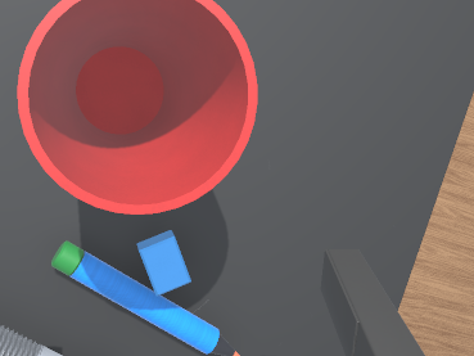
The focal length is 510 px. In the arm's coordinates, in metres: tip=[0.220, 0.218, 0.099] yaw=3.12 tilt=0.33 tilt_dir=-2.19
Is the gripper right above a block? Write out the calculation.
Block: pixel (163, 262)
Going straight down, the gripper lands at: (123, 183)
Error right in the picture: about 0.019 m
Error up in the picture: about -0.038 m
Picture right, in the arm's axes = (cos(yaw), sin(yaw)) = (cos(3.12), sin(3.12)) = (-1.000, 0.022)
Picture up, in the arm's axes = (-sin(yaw), cos(yaw)) = (-0.022, -1.000)
Move = error right * picture right + error up * picture up = 0.019 * (-1.000, 0.022) + (-0.038) * (-0.022, -1.000) = (-0.018, 0.038) m
New position = tip + move = (0.220, 0.218) + (-0.018, 0.038) = (0.202, 0.256) m
Distance to move = sqrt((-0.018)^2 + 0.038^2) = 0.042 m
Lined up (within 0.02 m)? 0.042 >= 0.02, so no
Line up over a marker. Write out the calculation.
Marker: pixel (140, 300)
Going straight down, the gripper lands at: (123, 183)
Error right in the picture: about 0.007 m
Error up in the picture: about -0.056 m
Picture right, in the arm's axes = (cos(yaw), sin(yaw)) = (cos(3.12), sin(3.12)) = (-1.000, 0.022)
Picture up, in the arm's axes = (-sin(yaw), cos(yaw)) = (-0.022, -1.000)
Move = error right * picture right + error up * picture up = 0.007 * (-1.000, 0.022) + (-0.056) * (-0.022, -1.000) = (-0.006, 0.056) m
New position = tip + move = (0.220, 0.218) + (-0.006, 0.056) = (0.214, 0.274) m
Distance to move = sqrt((-0.006)^2 + 0.056^2) = 0.056 m
Lined up before moving (within 0.02 m)? 0.056 >= 0.02, so no
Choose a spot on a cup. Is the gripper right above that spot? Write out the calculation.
Cup: pixel (136, 94)
Going straight down, the gripper lands at: (123, 183)
Error right in the picture: about 0.007 m
Error up in the picture: about 0.046 m
Picture right, in the arm's axes = (cos(yaw), sin(yaw)) = (cos(3.12), sin(3.12)) = (-1.000, 0.022)
Picture up, in the arm's axes = (-sin(yaw), cos(yaw)) = (-0.022, -1.000)
Move = error right * picture right + error up * picture up = 0.007 * (-1.000, 0.022) + 0.046 * (-0.022, -1.000) = (-0.008, -0.046) m
New position = tip + move = (0.220, 0.218) + (-0.008, -0.046) = (0.212, 0.172) m
Distance to move = sqrt((-0.008)^2 + (-0.046)^2) = 0.047 m
Lined up (within 0.02 m)? 0.047 >= 0.02, so no
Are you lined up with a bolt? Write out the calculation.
Bolt: pixel (9, 345)
Going straight down, the gripper lands at: (123, 183)
Error right in the picture: about -0.056 m
Error up in the picture: about -0.071 m
Picture right, in the arm's axes = (cos(yaw), sin(yaw)) = (cos(3.12), sin(3.12)) = (-1.000, 0.022)
Picture up, in the arm's axes = (-sin(yaw), cos(yaw)) = (-0.022, -1.000)
Move = error right * picture right + error up * picture up = -0.056 * (-1.000, 0.022) + (-0.071) * (-0.022, -1.000) = (0.058, 0.070) m
New position = tip + move = (0.220, 0.218) + (0.058, 0.070) = (0.278, 0.288) m
Distance to move = sqrt(0.058^2 + 0.070^2) = 0.091 m
Lined up (within 0.02 m)? 0.091 >= 0.02, so no
